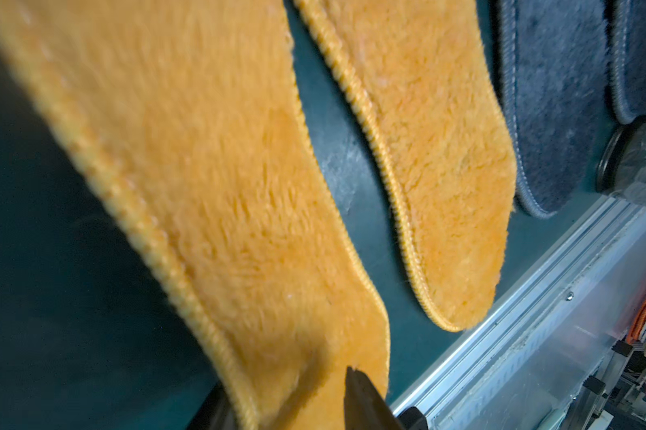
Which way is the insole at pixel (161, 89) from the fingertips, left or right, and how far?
30 millimetres to the left
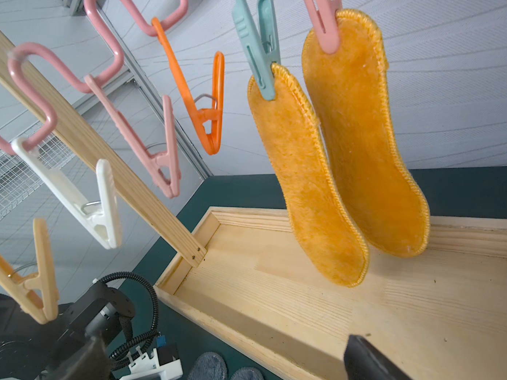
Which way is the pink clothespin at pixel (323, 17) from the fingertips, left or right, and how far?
65 millimetres to the right
